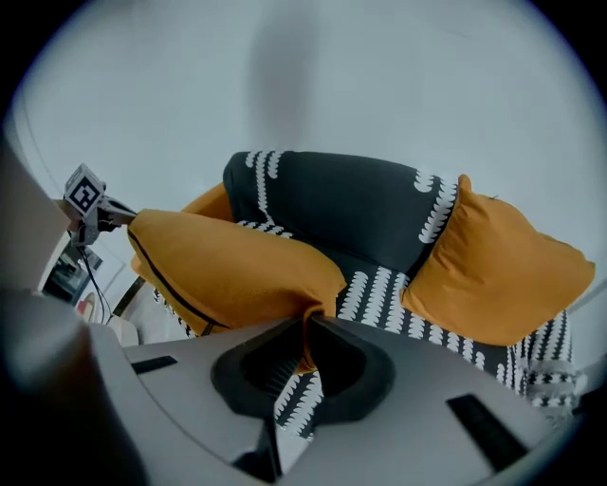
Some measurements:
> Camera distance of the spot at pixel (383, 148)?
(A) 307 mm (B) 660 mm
A
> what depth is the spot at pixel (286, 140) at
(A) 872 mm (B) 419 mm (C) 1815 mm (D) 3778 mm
B
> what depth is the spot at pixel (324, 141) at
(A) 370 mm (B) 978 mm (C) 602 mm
A
